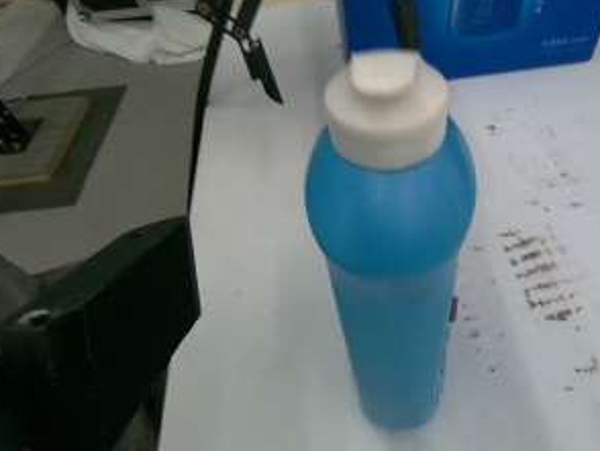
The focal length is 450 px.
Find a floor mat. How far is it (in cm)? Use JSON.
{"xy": [78, 164], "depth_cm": 140.3}
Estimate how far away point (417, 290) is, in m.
0.129
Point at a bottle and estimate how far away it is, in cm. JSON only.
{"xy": [392, 258], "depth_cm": 11.7}
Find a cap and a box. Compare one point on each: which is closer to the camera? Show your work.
Cap: at (386, 105), depth ≈ 10.1 cm
Box: at (488, 13), depth ≈ 39.2 cm
Depths: 10.1 < 39.2
Closer to the camera: cap
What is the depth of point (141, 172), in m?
1.359
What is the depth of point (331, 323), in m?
0.279
